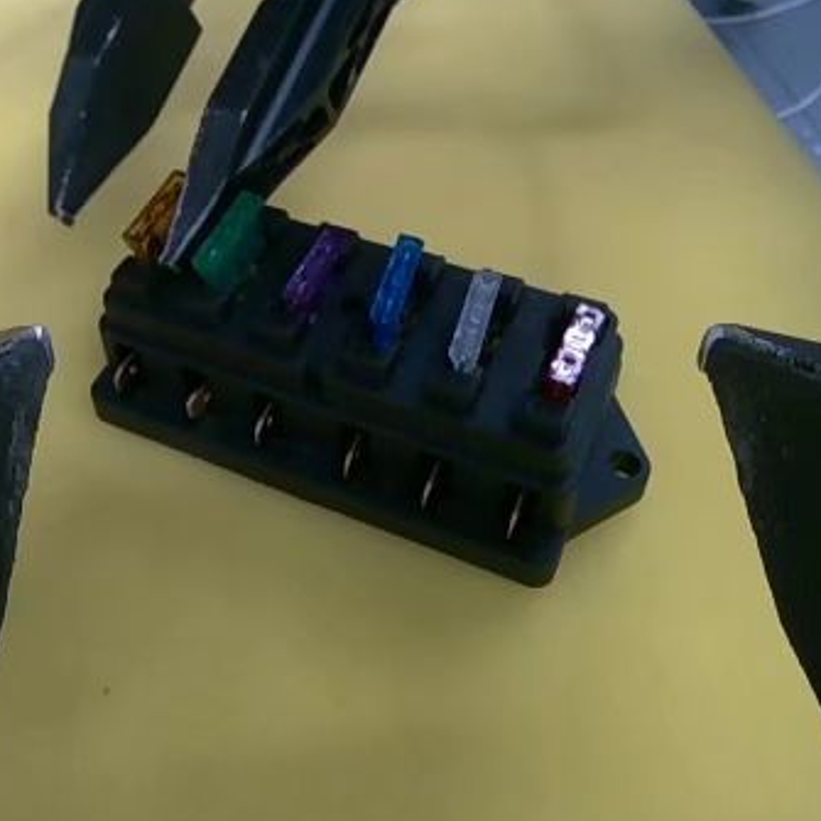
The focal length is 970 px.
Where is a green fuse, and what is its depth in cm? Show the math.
Pixel: (234, 246)
Opposite edges: (206, 285), (261, 210)
Size in pixels = sqrt((261 - 206)^2 + (285 - 210)^2) = 93 px
True size: about 1.6 cm
Depth = focal length * true size / size in pixels = 970 * 1.6 / 93 = 16.7 cm
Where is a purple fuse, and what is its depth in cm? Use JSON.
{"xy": [332, 246], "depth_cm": 17.1}
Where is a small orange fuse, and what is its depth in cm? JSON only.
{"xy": [148, 234], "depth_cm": 17.8}
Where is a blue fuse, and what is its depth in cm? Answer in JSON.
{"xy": [388, 314], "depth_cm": 15.8}
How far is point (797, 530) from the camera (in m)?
0.09
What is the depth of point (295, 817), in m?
0.14
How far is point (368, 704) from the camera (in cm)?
15.0
